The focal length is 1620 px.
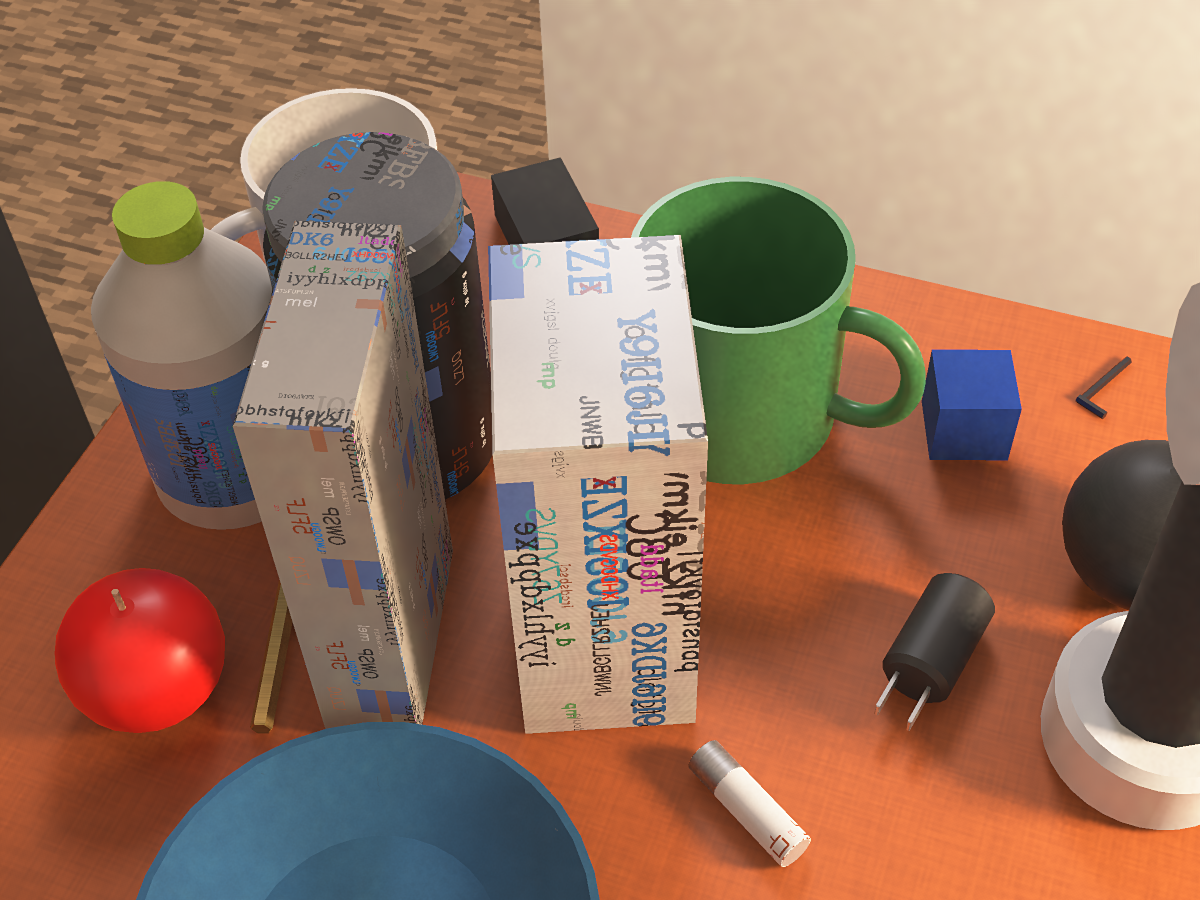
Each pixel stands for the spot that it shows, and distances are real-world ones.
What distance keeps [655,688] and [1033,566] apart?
171 millimetres

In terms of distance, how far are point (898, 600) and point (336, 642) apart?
225 millimetres

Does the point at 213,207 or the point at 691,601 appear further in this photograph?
the point at 213,207

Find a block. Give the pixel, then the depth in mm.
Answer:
[970, 404], 662 mm

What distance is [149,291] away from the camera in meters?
0.587

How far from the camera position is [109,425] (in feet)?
2.327

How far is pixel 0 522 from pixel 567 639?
0.649m

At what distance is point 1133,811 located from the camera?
1.859ft

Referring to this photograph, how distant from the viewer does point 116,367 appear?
1.995ft

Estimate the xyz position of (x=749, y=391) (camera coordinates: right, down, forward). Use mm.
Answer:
(59, -23, 635)

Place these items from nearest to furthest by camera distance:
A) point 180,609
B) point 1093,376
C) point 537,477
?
1. point 537,477
2. point 180,609
3. point 1093,376

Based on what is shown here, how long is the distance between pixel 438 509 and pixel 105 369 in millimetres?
1229

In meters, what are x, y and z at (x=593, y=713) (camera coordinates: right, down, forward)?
(-0.002, 0.097, 0.598)

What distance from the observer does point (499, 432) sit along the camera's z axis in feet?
1.585

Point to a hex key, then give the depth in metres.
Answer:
(1099, 386), 0.706 metres

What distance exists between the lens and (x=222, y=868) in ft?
1.841

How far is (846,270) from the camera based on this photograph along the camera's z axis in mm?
630

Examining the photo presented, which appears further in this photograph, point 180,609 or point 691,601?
point 180,609

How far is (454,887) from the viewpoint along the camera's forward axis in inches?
22.22
